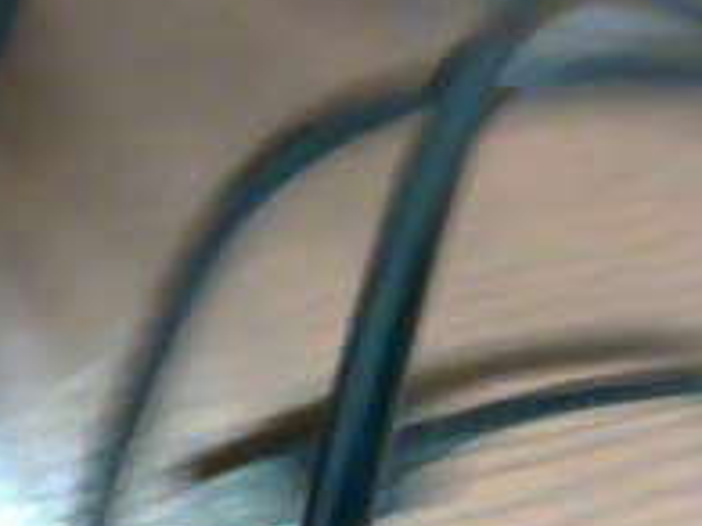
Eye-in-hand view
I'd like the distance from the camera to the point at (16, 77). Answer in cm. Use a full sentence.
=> The point at (16, 77) lies at roughly 15.8 cm from the camera.
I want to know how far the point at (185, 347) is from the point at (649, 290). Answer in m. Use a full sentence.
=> A string stretched from the point at (185, 347) to the point at (649, 290) would measure 0.082 m.
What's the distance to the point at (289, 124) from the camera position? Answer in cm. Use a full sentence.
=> From the viewpoint of this photo, the point at (289, 124) is 17.5 cm away.
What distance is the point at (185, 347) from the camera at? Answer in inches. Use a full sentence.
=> The distance between the lens and the point at (185, 347) is 6.7 in.
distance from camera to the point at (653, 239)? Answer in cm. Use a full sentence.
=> Relative to the camera, the point at (653, 239) sits at a depth of 20.3 cm.
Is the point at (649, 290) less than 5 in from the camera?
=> No.
